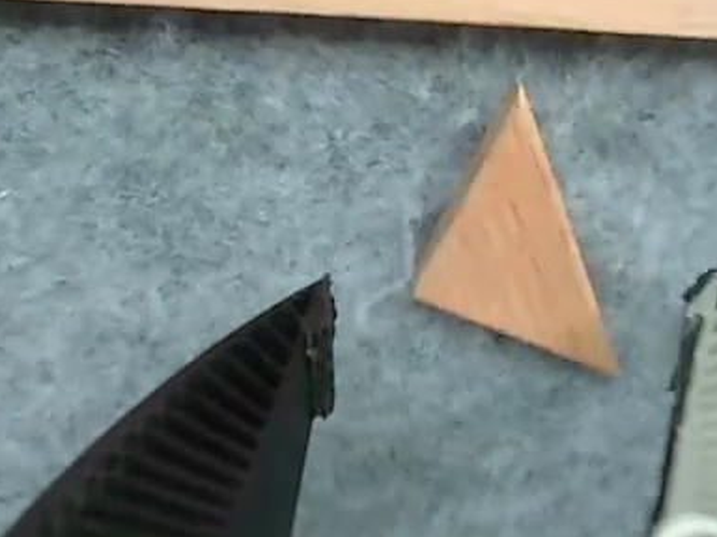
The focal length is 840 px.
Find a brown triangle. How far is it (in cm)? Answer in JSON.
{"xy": [501, 265], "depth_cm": 12.1}
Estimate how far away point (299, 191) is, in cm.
12.6
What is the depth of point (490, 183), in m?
0.117
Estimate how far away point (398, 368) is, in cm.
13.7
